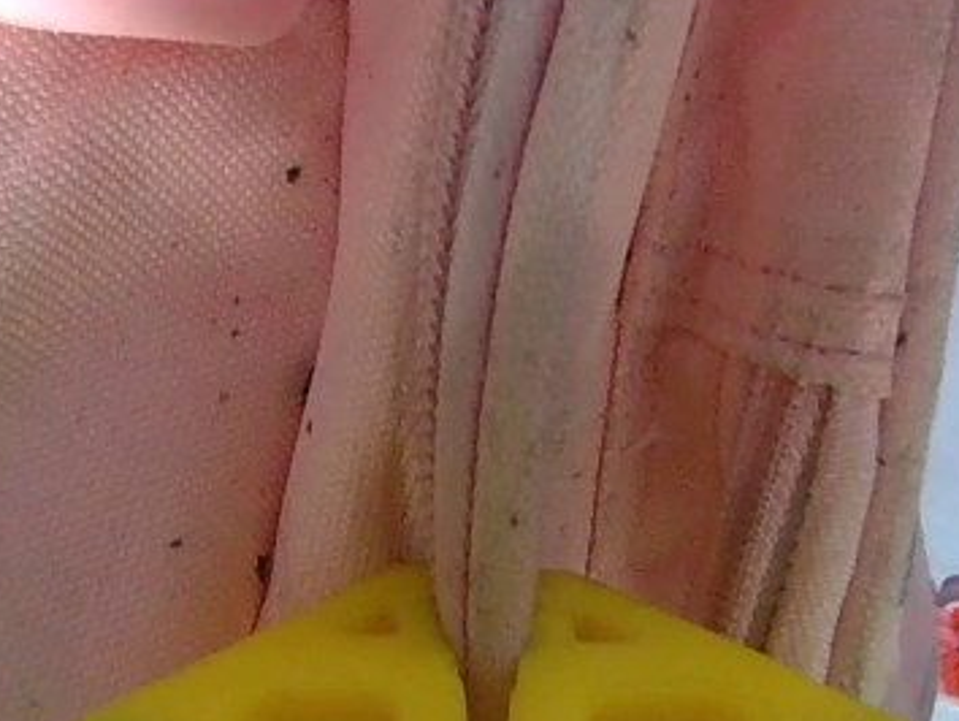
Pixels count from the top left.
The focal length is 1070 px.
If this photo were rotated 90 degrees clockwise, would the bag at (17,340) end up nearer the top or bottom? Top
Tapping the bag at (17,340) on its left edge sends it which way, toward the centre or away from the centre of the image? Toward the centre
